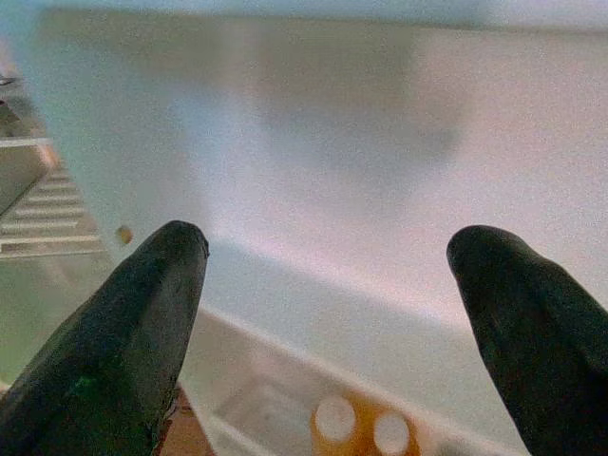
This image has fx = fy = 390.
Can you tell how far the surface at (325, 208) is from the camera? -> Its depth is about 228 mm.
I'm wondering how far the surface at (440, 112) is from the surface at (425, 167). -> About 28 mm apart.
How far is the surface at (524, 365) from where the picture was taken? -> About 70 mm from the camera.
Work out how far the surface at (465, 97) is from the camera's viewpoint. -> About 149 mm from the camera.
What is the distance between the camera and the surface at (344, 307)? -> Its depth is about 244 mm.
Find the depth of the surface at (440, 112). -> The camera is 159 mm from the surface at (440, 112).
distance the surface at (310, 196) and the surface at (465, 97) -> Somewhere around 104 mm.
